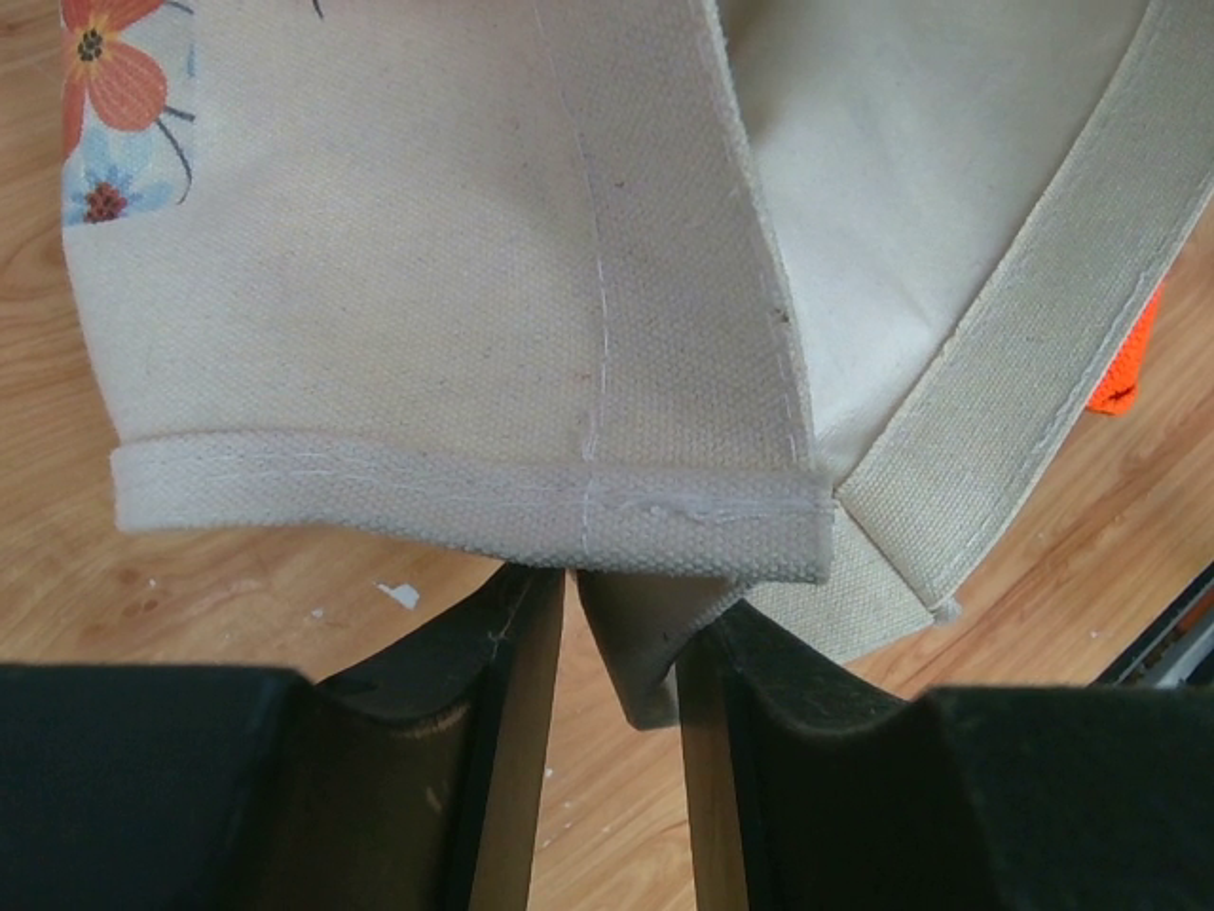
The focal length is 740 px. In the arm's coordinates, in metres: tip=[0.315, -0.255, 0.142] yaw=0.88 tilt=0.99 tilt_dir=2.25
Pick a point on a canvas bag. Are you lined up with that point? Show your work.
Canvas bag: at (465, 276)
Where the gripper would land if lowered straight down: (614, 554)
Gap right in the image ≈ -0.034 m
Gap up in the image ≈ 0.043 m
Image right, in the arm's axes = (cos(yaw), sin(yaw)) = (cos(0.88), sin(0.88)) = (0.637, 0.771)
Image up, in the arm's axes = (-sin(yaw), cos(yaw)) = (-0.771, 0.637)
Move = gap right × image right + gap up × image up = -0.034 × (0.637, 0.771) + 0.043 × (-0.771, 0.637) = (-0.055, 0.001) m
New position = tip + move = (0.315, -0.255) + (-0.055, 0.001) = (0.260, -0.254) m
Distance to move = √((-0.055)² + 0.001²) = 0.055 m
Lined up (within 0.02 m)? 0.055 ≥ 0.02, so no
